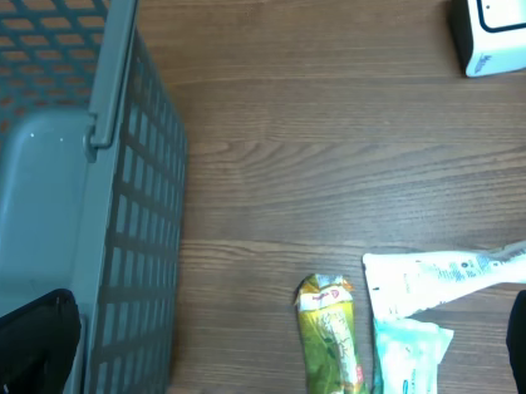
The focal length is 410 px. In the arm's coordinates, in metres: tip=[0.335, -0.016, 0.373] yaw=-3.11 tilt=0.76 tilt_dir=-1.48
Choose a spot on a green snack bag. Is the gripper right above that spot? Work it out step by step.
Green snack bag: at (325, 311)
Going straight down, the gripper lands at: (301, 299)
Offset right in the image ~ 0.025 m
Offset up in the image ~ -0.012 m
Image right, in the arm's axes = (cos(yaw), sin(yaw)) = (cos(-3.11), sin(-3.11)) = (-1.000, -0.032)
Image up, in the arm's axes = (-sin(yaw), cos(yaw)) = (0.032, -1.000)
Move = offset right * image right + offset up * image up = 0.025 * (-1.000, -0.032) + (-0.012) * (0.032, -1.000) = (-0.025, 0.011) m
New position = tip + move = (0.335, -0.016) + (-0.025, 0.011) = (0.310, -0.005) m
Distance to move = sqrt((-0.025)**2 + 0.011**2) = 0.027 m
Lined up (within 0.02 m)? 0.027 >= 0.02, so no
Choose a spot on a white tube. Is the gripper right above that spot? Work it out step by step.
White tube: at (417, 280)
Going straight down, the gripper lands at: (301, 299)
Offset right in the image ~ 0.126 m
Offset up in the image ~ 0.021 m
Image right, in the arm's axes = (cos(yaw), sin(yaw)) = (cos(-3.11), sin(-3.11)) = (-1.000, -0.032)
Image up, in the arm's axes = (-sin(yaw), cos(yaw)) = (0.032, -1.000)
Move = offset right * image right + offset up * image up = 0.126 * (-1.000, -0.032) + 0.021 * (0.032, -1.000) = (-0.125, -0.025) m
New position = tip + move = (0.335, -0.016) + (-0.125, -0.025) = (0.210, -0.041) m
Distance to move = sqrt((-0.125)**2 + (-0.025)**2) = 0.127 m
Lined up (within 0.02 m)? 0.127 >= 0.02, so no
